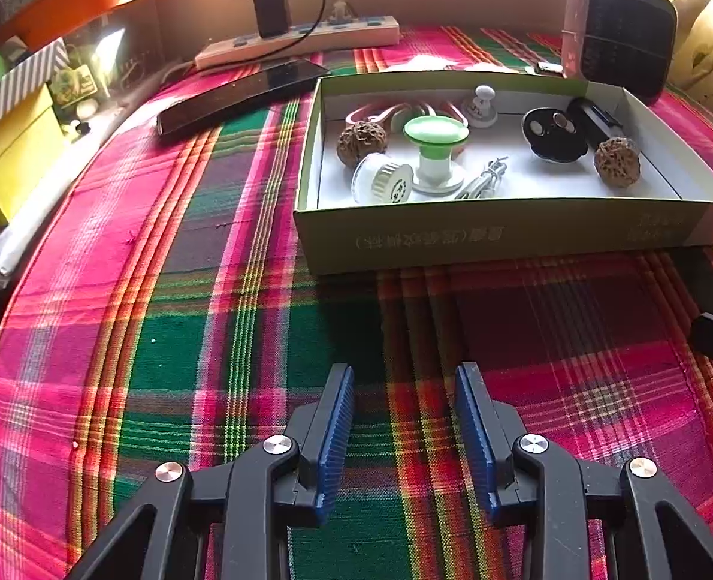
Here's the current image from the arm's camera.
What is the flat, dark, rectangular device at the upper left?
Phone
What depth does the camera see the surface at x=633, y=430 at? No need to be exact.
10 cm.
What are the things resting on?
A colourful plaid cloth
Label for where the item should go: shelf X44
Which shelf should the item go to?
The item should go to shelf X44.
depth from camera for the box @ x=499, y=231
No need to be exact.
14 cm.
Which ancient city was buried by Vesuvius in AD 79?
Pompeii was buried when Vesuvius erupted in AD 79.
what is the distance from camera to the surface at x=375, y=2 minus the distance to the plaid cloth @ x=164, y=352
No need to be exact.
30 cm.
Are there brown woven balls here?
Yes, there are two.
